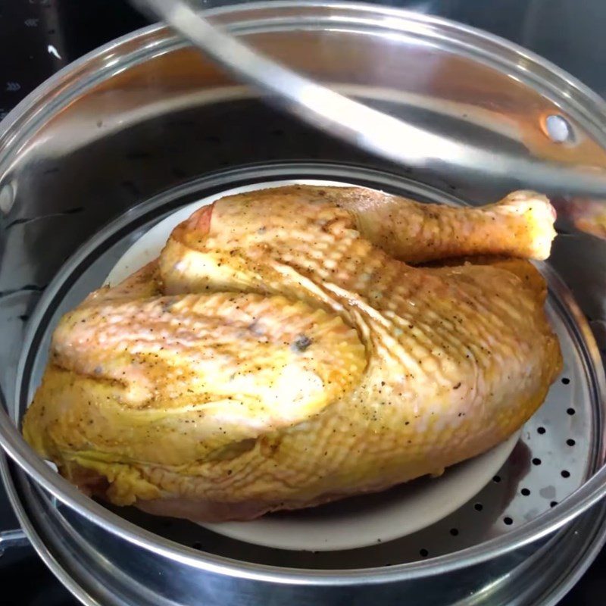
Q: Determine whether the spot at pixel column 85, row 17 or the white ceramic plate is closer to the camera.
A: white ceramic plate
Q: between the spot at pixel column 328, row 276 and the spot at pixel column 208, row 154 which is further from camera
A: spot at pixel column 208, row 154
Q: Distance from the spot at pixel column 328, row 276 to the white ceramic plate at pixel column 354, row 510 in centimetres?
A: 11
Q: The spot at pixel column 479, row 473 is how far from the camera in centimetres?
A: 52
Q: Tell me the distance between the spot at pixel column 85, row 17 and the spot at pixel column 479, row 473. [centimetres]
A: 34
